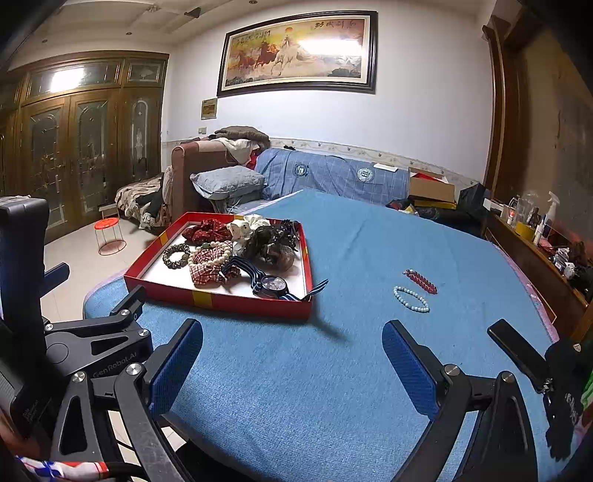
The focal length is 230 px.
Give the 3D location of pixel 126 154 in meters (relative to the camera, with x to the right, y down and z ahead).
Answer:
(-2.453, -1.488, 2.440)

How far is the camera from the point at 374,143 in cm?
174.3

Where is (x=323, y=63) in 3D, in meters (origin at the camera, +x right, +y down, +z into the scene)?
(0.296, -1.811, 1.564)

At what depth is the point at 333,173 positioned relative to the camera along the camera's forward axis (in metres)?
1.78

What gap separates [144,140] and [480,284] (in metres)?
3.97

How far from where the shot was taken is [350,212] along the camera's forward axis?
2.239ft

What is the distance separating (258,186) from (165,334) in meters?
1.87

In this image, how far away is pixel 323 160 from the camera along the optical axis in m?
1.85

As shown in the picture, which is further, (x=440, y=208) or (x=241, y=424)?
(x=440, y=208)

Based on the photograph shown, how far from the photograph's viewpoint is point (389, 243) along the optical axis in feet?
1.64

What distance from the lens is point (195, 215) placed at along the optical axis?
1.512 feet

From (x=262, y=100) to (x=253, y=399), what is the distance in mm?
2585

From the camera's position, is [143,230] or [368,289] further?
[143,230]

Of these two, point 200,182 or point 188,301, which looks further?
point 200,182

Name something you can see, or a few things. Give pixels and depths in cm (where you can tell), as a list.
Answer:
- red bead bracelet (419, 278)
- blue-covered table (334, 371): 20.3 cm
- striped-strap watch (272, 284): 30.0 cm
- white bead bracelet (410, 299)
- cluttered side cabinet (537, 252)
- black phone (517, 349)

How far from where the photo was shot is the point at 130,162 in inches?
100.99

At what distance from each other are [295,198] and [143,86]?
352.8 centimetres

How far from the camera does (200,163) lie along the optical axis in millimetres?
1644
